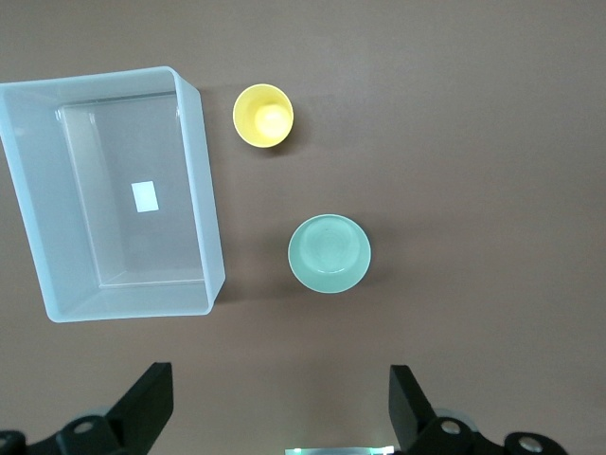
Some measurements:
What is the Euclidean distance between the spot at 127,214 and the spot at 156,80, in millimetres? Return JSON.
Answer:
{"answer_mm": 224}
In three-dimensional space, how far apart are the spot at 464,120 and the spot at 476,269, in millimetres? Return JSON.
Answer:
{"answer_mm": 228}
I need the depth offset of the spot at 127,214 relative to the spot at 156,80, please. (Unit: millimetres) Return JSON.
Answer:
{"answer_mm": 113}
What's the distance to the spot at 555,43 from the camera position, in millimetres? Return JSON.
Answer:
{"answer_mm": 494}
